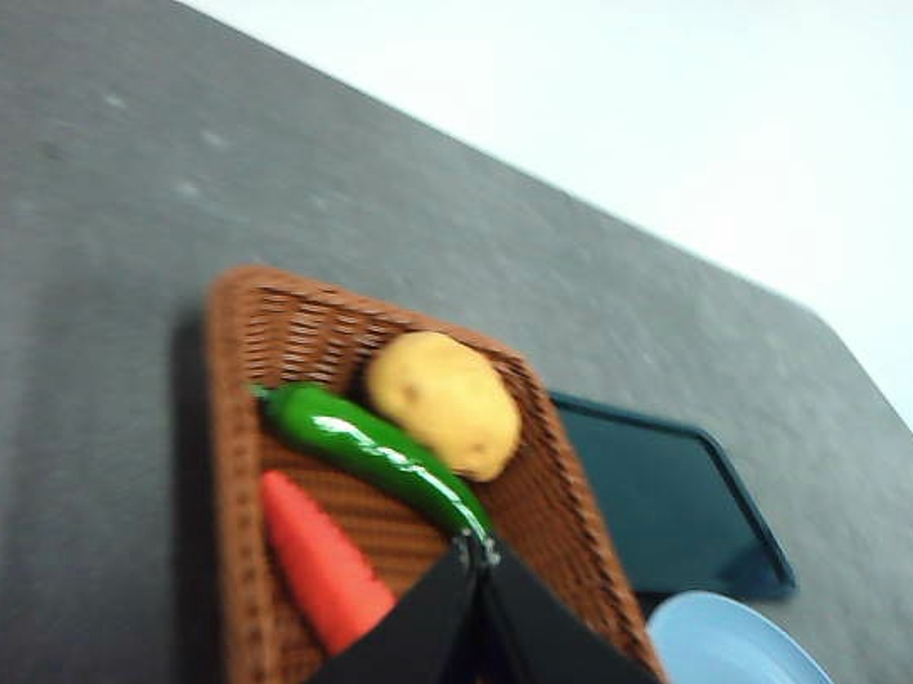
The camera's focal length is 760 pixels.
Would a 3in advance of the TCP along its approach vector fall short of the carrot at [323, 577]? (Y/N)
Y
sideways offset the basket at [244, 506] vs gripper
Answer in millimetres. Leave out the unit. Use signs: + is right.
-83
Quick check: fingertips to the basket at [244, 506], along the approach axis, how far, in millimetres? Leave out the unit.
133
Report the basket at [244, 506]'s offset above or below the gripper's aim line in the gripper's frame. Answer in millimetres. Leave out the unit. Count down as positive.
56
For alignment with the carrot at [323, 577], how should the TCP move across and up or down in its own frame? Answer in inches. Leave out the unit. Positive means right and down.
(-2.4, 3.9)
